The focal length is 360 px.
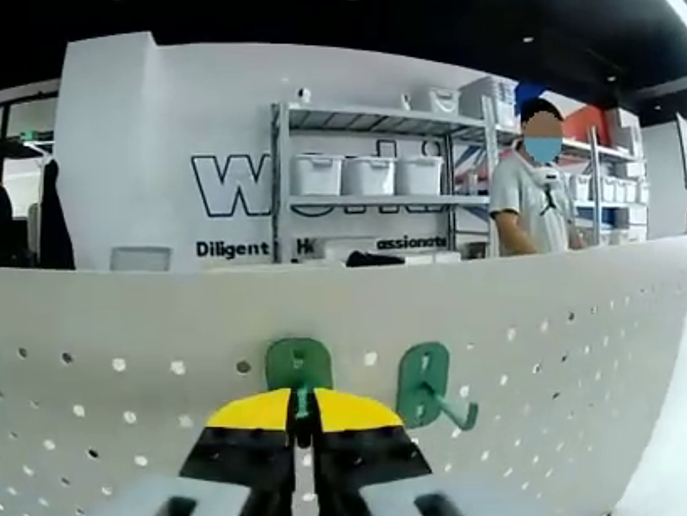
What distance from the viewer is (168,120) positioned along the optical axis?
2292mm

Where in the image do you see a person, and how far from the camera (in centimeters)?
[533, 199], 141.7 centimeters

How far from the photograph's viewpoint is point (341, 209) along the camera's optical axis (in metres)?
2.80

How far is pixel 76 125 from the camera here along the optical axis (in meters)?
1.91

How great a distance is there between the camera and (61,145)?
1880 mm

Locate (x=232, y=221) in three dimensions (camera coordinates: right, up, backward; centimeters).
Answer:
(-81.9, 26.8, -253.3)

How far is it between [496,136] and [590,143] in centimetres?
130.3

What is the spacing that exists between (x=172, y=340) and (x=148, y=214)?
8.524 ft

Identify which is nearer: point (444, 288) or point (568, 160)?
point (444, 288)

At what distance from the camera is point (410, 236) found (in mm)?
3023

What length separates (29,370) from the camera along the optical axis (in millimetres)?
107

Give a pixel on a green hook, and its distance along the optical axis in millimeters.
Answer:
[298,365], 126 millimeters

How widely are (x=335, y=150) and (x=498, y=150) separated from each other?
1.36m

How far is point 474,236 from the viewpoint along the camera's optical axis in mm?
3131

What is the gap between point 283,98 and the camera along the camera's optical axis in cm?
253.3

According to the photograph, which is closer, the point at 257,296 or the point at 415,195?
the point at 257,296

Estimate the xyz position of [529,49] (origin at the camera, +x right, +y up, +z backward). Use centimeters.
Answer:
(186.3, 189.4, -262.3)

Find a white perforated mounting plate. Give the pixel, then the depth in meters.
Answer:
[96, 357], 0.116 meters

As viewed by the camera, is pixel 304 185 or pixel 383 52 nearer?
pixel 304 185

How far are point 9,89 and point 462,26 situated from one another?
445.6cm
